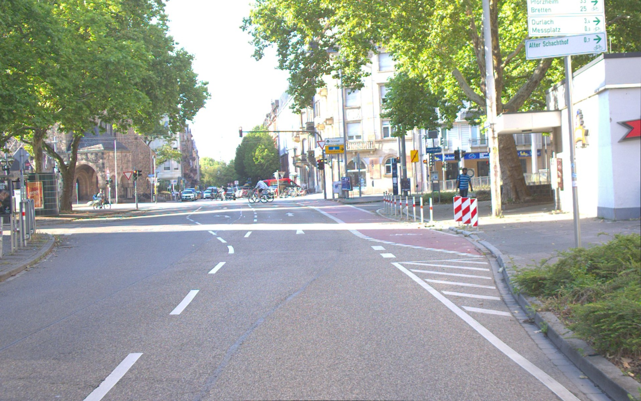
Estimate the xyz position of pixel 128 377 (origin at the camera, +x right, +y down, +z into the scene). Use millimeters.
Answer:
(-1517, 1433, 9134)

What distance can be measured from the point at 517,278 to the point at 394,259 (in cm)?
600

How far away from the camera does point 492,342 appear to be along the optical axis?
1091 cm

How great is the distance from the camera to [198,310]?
551 inches

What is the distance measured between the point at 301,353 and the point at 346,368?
0.82 m

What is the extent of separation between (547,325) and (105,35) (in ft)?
189

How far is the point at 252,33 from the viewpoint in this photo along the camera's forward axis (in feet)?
164

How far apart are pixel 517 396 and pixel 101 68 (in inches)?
2287

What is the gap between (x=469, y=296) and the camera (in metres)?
15.2

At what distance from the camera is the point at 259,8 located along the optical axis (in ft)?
157

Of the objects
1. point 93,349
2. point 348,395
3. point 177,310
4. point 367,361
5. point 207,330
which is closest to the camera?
point 348,395

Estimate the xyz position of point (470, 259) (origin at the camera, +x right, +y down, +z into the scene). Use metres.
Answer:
(2.98, 1.22, 22.30)

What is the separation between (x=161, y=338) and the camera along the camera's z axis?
450 inches

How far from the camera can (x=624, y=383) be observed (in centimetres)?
805

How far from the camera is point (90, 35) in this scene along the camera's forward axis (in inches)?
2893

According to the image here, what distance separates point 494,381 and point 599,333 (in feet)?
3.04

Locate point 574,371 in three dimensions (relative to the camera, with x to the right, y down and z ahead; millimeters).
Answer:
(2081, 1406, 9287)

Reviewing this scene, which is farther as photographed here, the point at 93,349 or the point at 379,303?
the point at 379,303

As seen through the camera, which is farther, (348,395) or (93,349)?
(93,349)

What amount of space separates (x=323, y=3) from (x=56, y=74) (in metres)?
22.8

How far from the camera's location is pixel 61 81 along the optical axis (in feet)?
195

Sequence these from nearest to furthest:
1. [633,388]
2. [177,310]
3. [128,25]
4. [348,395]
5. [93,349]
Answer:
[633,388], [348,395], [93,349], [177,310], [128,25]

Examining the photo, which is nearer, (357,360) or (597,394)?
(597,394)
